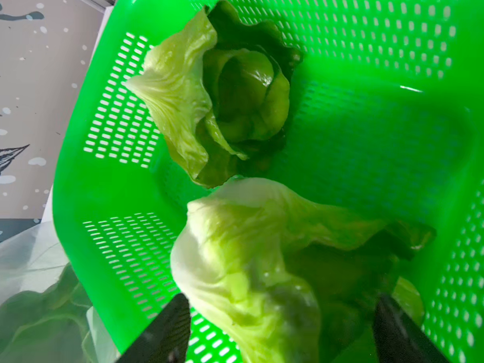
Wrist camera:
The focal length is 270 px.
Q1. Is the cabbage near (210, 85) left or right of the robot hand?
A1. My answer: left.

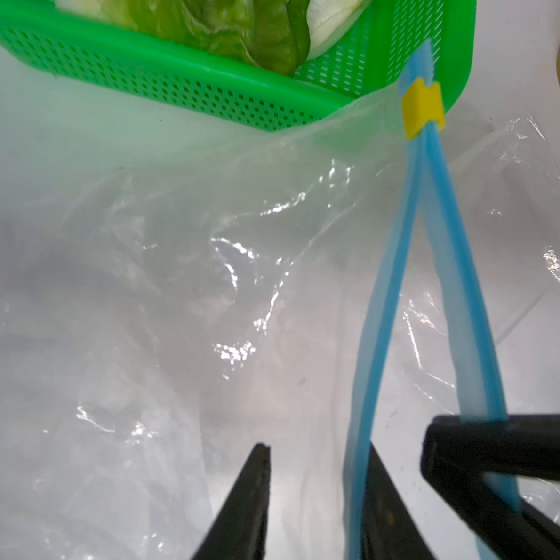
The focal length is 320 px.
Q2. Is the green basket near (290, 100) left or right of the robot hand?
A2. My answer: left.

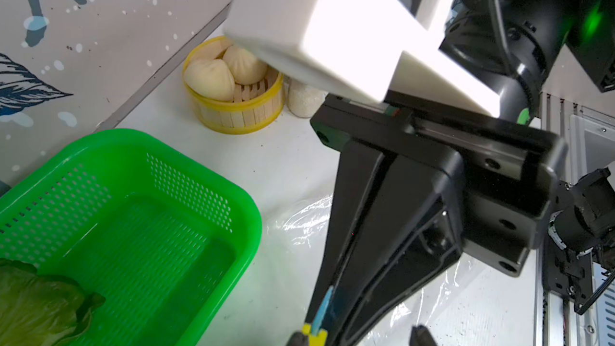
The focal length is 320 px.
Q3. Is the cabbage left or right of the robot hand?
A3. My answer: left.

